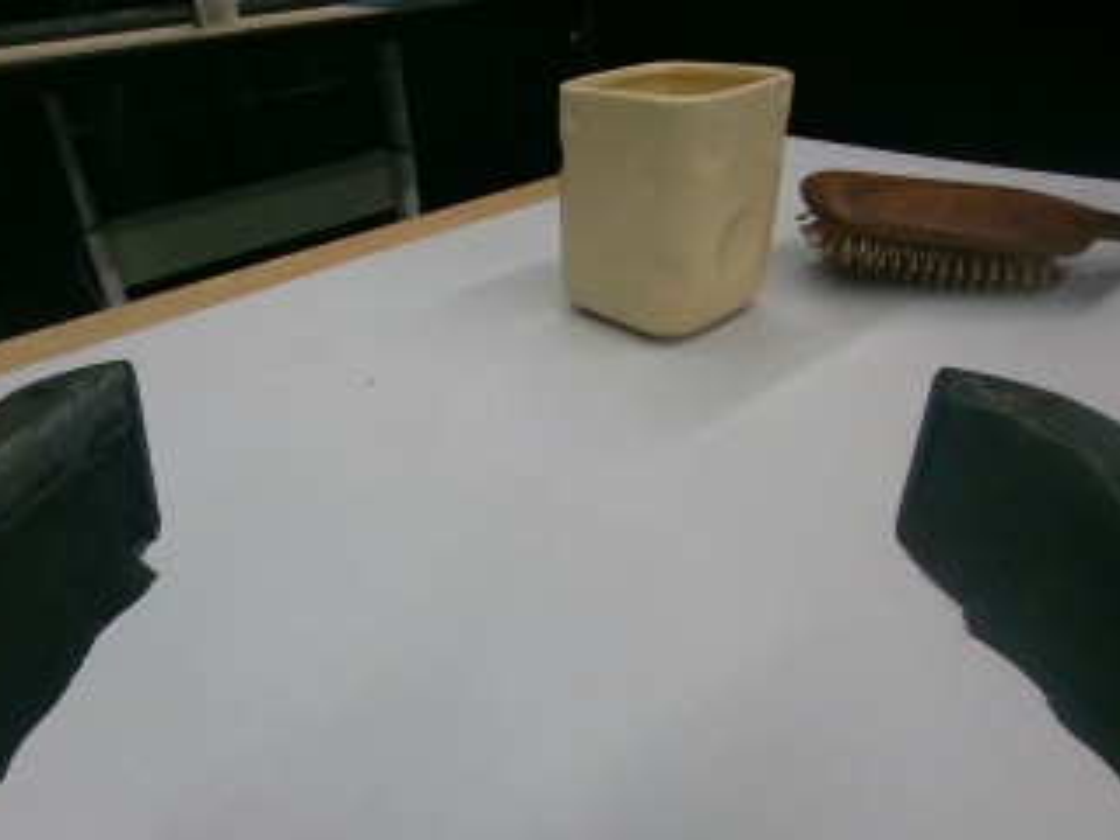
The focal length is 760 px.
**Estimate the distance between the camera and the cup at (670, 124). Answer in cm.**
30.4

**Estimate depth: the brown wooden bristle hairbrush. Answer in cm.**
37.9

**Width of the cup at (670, 124) please. Answer in cm.**
9.8

